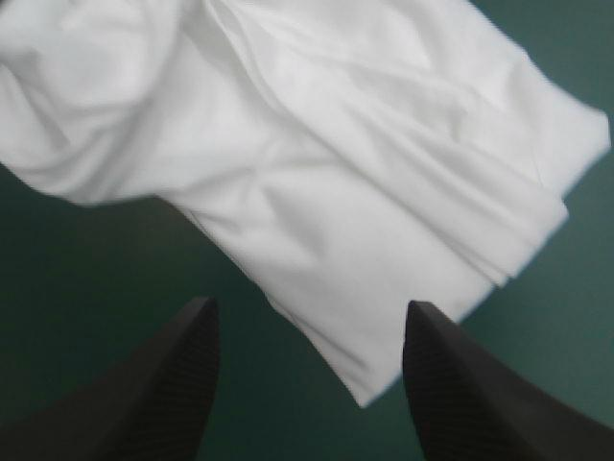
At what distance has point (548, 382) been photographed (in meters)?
0.213

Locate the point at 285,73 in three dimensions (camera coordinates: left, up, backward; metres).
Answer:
(0.011, 0.069, -0.245)

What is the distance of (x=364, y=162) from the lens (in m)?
0.233

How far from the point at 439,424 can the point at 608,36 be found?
19.5cm

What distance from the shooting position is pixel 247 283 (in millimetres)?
253

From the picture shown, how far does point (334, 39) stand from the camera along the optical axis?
244 mm

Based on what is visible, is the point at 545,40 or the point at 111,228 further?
the point at 111,228

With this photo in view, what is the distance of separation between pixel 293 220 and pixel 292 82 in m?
0.071

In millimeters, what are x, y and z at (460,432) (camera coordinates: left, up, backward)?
(-27, -39, -83)

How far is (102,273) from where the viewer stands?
10.81 inches

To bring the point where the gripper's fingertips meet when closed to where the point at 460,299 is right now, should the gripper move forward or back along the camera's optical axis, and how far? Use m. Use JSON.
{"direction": "forward", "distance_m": 0.095}

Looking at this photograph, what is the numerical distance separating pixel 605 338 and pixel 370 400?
0.353 feet

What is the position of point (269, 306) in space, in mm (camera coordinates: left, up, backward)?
(19, -52, -249)

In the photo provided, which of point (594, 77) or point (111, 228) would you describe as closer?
point (594, 77)

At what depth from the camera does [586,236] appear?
0.209 m

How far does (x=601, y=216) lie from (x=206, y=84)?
0.202 m

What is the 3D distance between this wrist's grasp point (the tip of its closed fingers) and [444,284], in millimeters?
116

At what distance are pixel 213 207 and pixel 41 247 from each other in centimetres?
11.7

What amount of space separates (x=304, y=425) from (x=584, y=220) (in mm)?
165

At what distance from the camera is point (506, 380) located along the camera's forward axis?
0.270 feet

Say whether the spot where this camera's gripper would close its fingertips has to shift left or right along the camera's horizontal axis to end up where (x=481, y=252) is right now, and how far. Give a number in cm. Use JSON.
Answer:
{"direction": "right", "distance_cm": 7.8}

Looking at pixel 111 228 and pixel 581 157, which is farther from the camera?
pixel 111 228

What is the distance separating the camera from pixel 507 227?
212 mm

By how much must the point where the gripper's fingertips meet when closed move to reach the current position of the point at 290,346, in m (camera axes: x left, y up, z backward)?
(0.009, -0.039, -0.123)

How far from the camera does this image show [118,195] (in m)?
0.264
